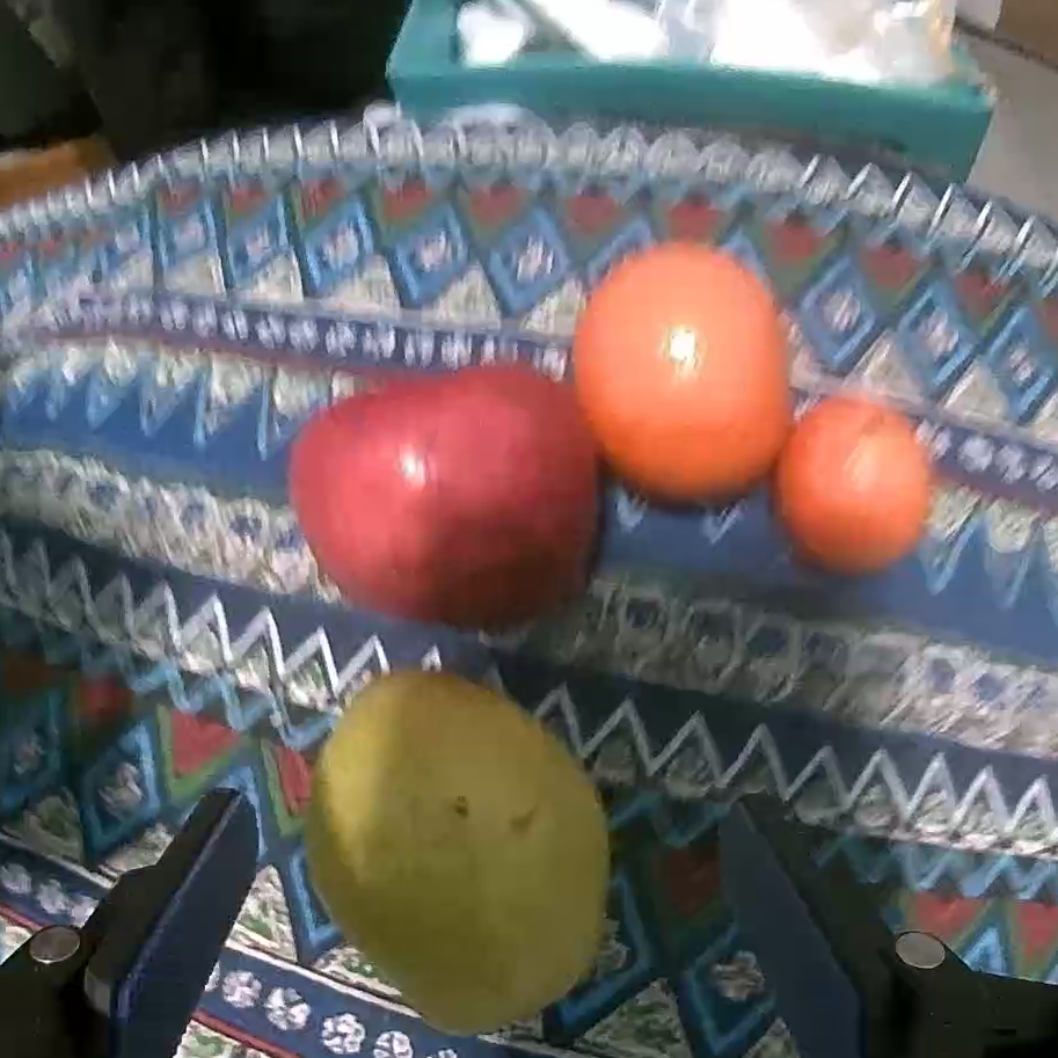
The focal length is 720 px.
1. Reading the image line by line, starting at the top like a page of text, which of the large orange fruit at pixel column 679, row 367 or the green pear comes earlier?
The large orange fruit
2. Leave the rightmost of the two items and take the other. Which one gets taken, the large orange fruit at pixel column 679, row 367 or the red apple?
The red apple
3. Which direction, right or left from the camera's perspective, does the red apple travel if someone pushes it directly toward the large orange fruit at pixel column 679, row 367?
Right
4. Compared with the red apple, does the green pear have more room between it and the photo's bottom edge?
No
